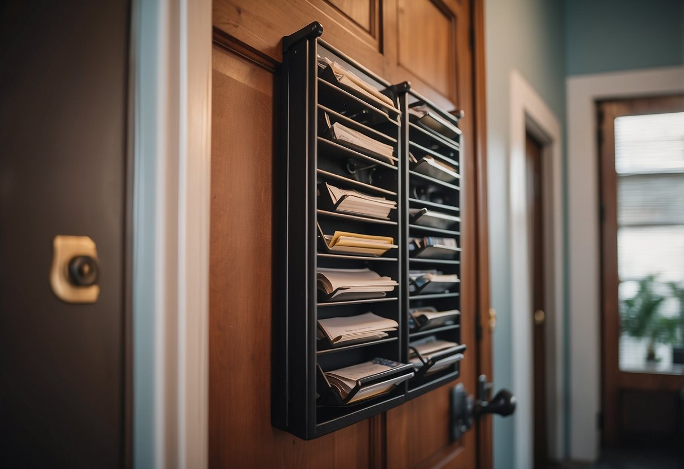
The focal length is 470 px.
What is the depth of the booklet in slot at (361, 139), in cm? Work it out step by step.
Edge pixels: (326, 125), (394, 160)
True span ≈ 13.0 cm
Apparent span = √((394 - 326)² + (160 - 125)²) = 76 px
Distance = focal length × true span / apparent span = 470 × 13.0 / 76 = 80.4 cm
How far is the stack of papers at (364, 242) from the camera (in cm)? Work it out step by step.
Edge pixels: (323, 238), (397, 246)
True span ≈ 12.5 cm
Apparent span = √((397 - 323)² + (246 - 238)²) = 74 px
Distance = focal length × true span / apparent span = 470 × 12.5 / 74 = 79.4 cm
